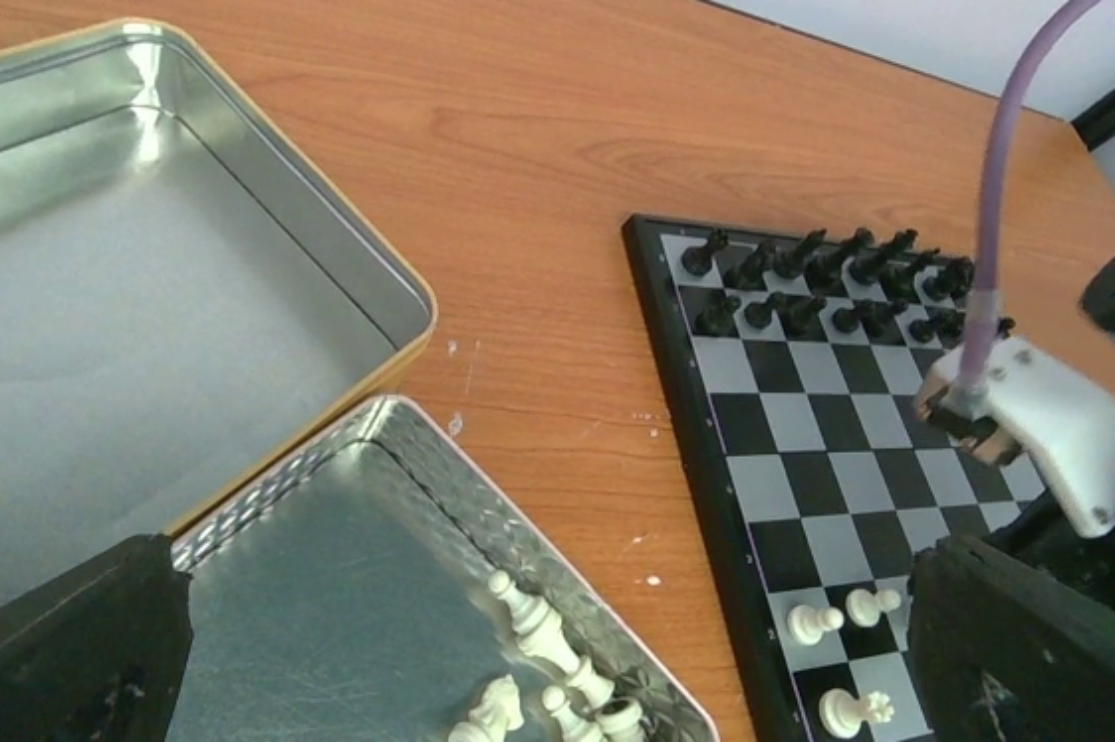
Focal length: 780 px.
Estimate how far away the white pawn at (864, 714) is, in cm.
29.9
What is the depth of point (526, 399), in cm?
35.9
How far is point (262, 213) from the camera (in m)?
0.351
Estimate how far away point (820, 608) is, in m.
0.342
